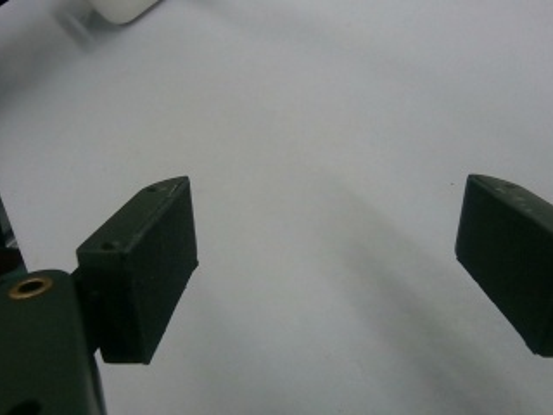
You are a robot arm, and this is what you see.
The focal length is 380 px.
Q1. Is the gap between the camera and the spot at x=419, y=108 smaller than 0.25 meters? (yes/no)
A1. Yes.

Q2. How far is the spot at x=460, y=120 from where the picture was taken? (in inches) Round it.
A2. The depth is 7 inches.

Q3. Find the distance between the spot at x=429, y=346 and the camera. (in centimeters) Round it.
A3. About 13 centimeters from the camera.

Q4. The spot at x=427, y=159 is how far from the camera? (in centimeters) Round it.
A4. 17 centimeters or so.

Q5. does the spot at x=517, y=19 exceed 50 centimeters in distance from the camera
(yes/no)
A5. No.

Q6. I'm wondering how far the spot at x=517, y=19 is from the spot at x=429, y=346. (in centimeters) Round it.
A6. Straight line: 18 centimeters.

